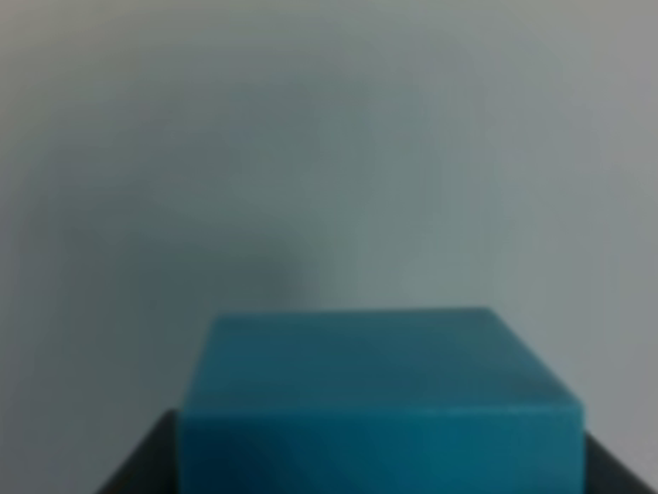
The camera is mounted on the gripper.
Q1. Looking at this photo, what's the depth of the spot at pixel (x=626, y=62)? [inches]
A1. 10.0

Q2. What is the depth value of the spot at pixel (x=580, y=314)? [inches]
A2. 10.5

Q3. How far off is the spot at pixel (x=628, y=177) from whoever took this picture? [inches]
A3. 10.4

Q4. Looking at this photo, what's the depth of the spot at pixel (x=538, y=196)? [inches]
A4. 9.8

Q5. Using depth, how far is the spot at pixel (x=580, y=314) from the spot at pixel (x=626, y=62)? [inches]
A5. 3.0

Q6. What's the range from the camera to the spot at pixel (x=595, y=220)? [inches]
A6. 10.3

